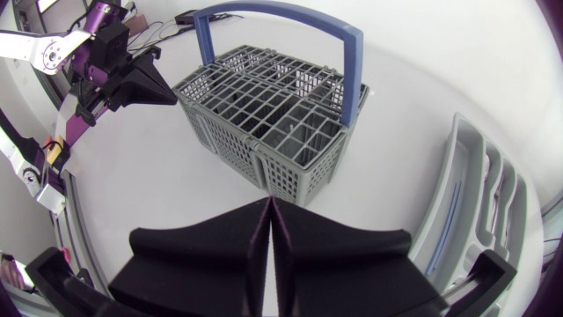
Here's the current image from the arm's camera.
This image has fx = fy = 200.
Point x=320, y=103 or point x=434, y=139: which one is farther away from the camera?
point x=434, y=139
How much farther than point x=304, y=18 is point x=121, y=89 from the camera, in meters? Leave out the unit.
0.063
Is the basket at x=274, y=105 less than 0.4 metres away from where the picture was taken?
yes
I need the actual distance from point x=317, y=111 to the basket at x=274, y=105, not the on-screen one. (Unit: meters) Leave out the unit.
0.047
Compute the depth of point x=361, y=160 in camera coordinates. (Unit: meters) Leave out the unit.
0.293
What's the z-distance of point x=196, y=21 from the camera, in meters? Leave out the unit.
0.208
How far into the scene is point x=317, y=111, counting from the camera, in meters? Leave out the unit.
0.191
